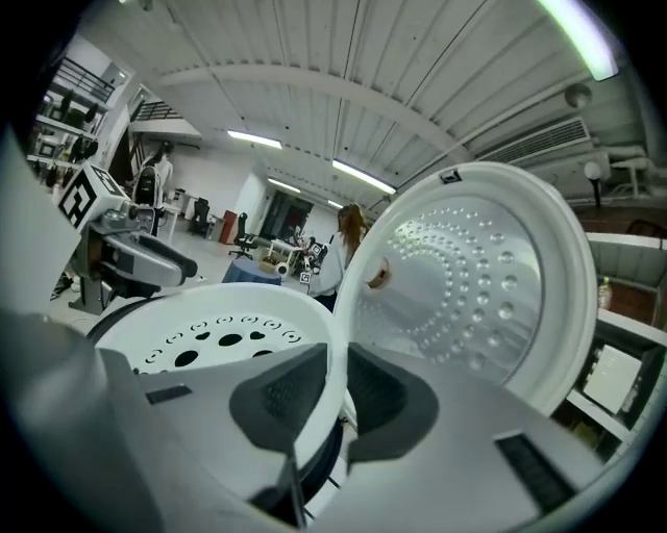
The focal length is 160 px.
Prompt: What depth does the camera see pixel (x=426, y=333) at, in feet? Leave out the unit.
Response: 0.4

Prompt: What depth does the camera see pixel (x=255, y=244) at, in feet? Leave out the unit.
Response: 12.6

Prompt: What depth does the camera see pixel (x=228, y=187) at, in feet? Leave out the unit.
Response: 12.6

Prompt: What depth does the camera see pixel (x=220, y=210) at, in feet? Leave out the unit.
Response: 13.0

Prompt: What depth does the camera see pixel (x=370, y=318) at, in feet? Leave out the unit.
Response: 0.6

